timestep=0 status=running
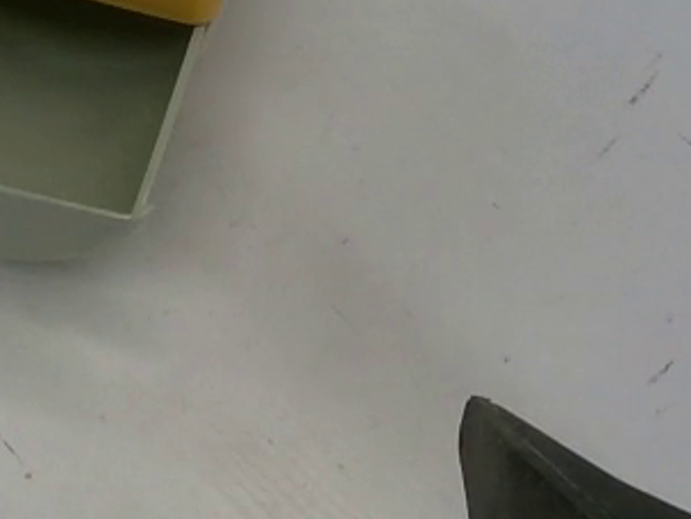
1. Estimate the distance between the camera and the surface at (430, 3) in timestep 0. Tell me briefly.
It's 17.0 in away.
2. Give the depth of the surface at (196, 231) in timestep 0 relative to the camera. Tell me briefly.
About 14.6 in from the camera.
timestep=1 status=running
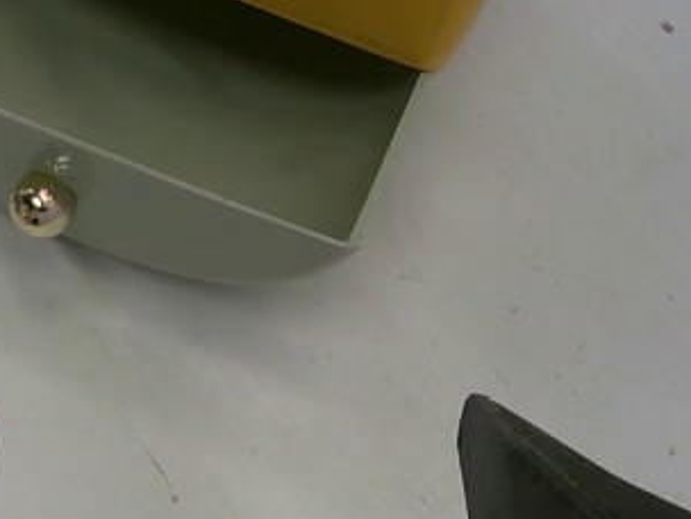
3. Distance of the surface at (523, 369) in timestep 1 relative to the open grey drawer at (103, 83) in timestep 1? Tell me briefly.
About 8.3 in apart.
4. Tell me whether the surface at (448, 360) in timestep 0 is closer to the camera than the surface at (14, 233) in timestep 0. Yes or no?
no
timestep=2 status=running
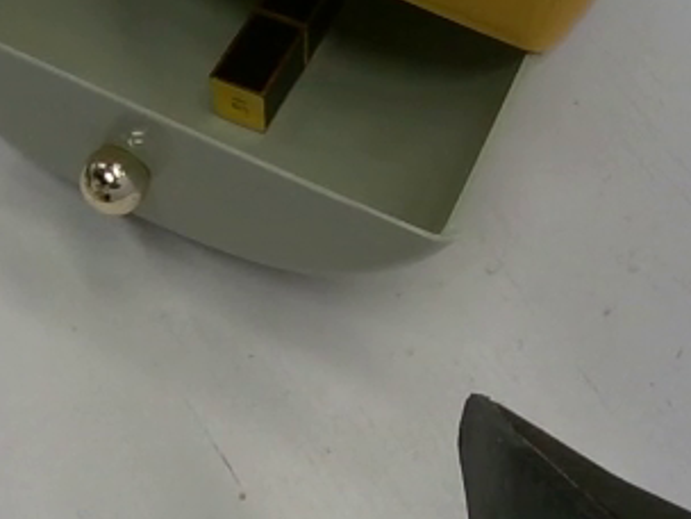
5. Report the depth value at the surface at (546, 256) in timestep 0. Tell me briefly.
The surface at (546, 256) in timestep 0 sits about 15.3 in away.
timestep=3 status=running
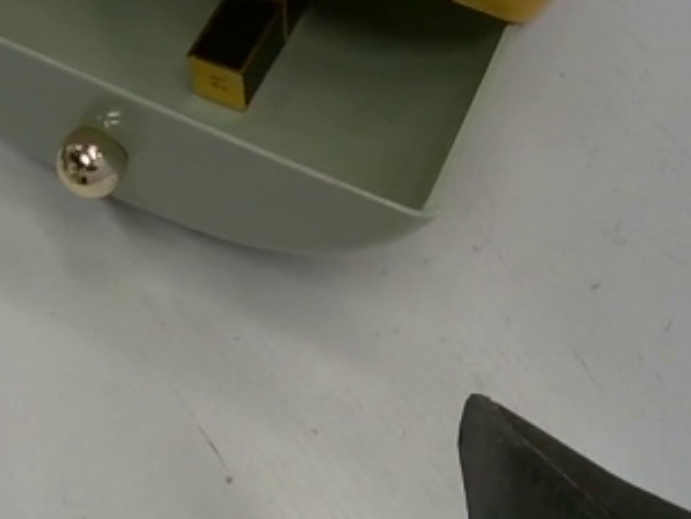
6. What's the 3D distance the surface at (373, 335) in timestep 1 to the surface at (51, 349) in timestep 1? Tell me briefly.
5.1 in or so.
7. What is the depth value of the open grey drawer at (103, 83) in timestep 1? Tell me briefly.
14.8 in or so.
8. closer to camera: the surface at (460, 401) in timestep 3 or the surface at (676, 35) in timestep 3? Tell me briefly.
The surface at (460, 401) in timestep 3.
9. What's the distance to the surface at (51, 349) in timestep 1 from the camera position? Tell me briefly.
It's about 13.4 in away.
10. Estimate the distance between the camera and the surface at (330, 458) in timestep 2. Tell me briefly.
12.5 in from the camera.
